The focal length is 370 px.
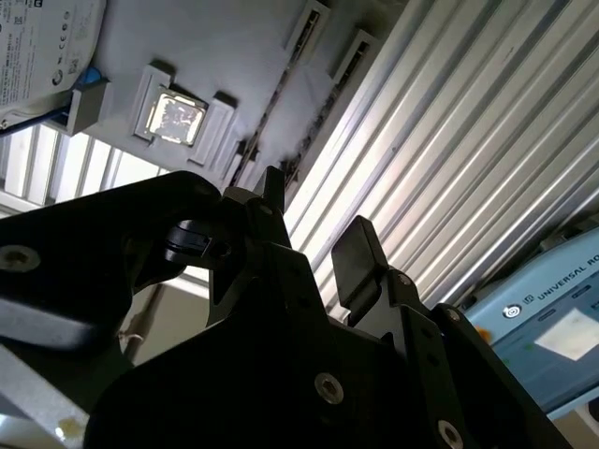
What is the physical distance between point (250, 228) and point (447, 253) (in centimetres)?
29.1

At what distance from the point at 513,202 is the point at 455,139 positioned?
8.6 centimetres

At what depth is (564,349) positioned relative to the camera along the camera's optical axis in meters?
0.377

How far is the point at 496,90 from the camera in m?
0.272

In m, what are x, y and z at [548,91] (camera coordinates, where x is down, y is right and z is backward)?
(-0.099, 0.187, -0.273)

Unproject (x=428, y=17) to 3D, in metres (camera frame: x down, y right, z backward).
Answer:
(-0.139, 0.087, -0.246)

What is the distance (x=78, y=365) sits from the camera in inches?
2.47

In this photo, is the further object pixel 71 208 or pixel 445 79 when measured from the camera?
pixel 445 79

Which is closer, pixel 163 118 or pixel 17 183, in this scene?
pixel 163 118

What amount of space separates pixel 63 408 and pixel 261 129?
0.240 meters

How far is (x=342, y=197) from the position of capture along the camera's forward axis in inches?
12.50

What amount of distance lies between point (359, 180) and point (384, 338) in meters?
0.221

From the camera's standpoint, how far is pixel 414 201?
0.320 meters

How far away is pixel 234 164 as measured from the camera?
28.6 centimetres

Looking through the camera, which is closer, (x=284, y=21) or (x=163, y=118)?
(x=284, y=21)

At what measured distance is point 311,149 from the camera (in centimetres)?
28.6

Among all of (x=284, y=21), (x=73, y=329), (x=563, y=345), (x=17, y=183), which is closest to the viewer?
(x=73, y=329)

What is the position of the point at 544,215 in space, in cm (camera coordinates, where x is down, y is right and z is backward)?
(-0.7, 22.1, -33.0)

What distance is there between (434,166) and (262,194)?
215 millimetres

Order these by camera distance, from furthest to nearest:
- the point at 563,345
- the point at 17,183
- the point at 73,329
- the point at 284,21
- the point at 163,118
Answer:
1. the point at 563,345
2. the point at 17,183
3. the point at 163,118
4. the point at 284,21
5. the point at 73,329

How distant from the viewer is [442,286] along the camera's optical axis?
37.1cm

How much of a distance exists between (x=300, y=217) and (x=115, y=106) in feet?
0.552

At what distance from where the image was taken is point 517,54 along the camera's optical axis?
0.852 feet
